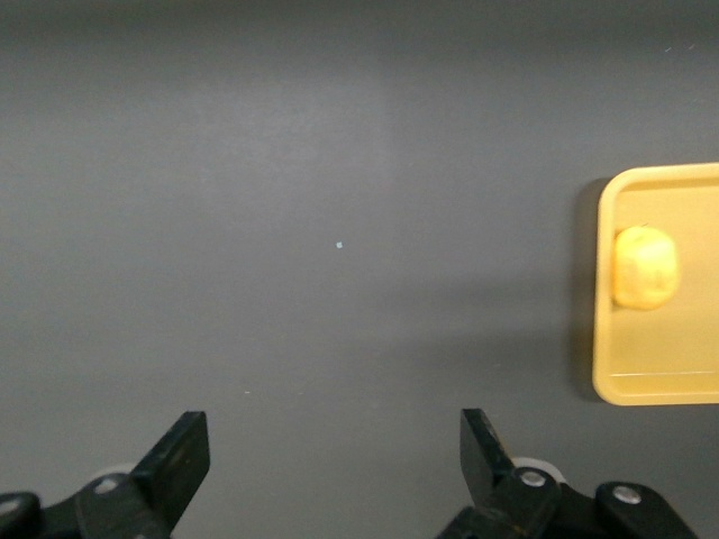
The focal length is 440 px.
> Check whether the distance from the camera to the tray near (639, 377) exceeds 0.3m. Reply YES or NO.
YES
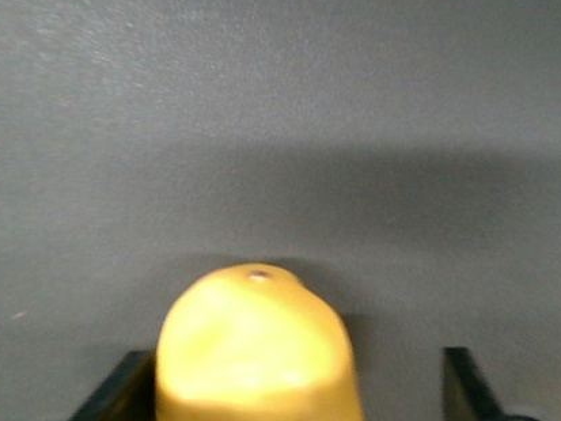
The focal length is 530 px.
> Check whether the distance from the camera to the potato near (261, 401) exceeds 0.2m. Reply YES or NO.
NO
